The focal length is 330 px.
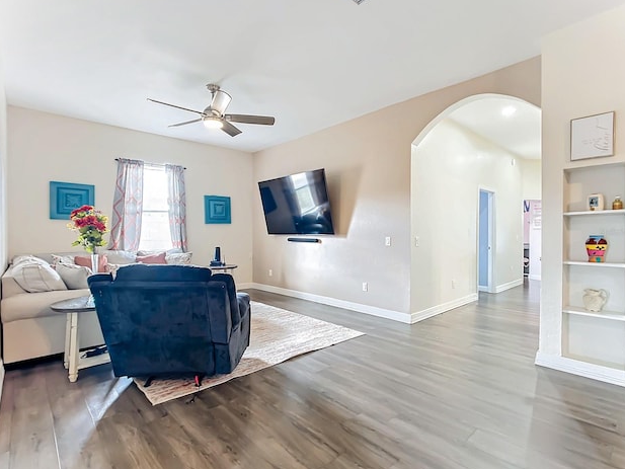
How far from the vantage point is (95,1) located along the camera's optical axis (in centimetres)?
243

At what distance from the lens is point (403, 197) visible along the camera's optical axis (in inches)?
176

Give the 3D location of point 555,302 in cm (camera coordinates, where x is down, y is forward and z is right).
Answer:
(61, 294, 219)

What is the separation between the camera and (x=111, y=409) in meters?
2.28

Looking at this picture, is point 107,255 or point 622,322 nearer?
point 622,322

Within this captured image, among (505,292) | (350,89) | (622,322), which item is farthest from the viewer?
(505,292)

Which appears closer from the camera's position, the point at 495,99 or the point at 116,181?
the point at 495,99

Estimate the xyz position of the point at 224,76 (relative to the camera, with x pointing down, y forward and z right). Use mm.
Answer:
(-1757, 3624, -979)

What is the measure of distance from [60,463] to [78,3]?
308cm

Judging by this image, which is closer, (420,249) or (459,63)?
(459,63)

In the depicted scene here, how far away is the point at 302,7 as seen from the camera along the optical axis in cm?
250

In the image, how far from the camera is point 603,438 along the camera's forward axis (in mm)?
1953

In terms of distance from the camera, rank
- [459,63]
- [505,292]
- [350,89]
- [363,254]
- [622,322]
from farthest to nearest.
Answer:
[505,292], [363,254], [350,89], [459,63], [622,322]

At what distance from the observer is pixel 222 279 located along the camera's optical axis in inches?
95.4

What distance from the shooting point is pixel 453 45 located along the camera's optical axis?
3.00 meters

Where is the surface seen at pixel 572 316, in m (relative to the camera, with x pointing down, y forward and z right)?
(0.74, 2.94, 2.35)

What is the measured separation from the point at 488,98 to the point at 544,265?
2.08m

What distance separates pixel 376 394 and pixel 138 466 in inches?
62.8

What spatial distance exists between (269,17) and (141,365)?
2931 mm

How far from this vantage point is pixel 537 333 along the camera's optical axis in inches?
153

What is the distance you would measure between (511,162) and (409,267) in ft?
14.9

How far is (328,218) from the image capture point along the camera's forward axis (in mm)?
5278

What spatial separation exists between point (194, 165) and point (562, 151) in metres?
5.70
